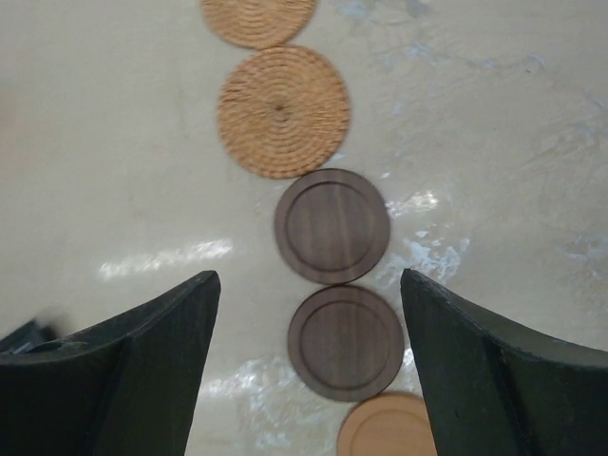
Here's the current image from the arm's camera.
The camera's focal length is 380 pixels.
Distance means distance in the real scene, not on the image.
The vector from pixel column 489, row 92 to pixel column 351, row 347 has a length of 22.1 centimeters.
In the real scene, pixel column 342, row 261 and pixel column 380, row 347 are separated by 7.1 centimeters, point to point.
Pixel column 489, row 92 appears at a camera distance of 28.2 centimeters.
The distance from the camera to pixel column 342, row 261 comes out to 28.9 centimeters.
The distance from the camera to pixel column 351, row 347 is 28.7 centimeters.
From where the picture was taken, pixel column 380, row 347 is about 28.4 centimeters away.
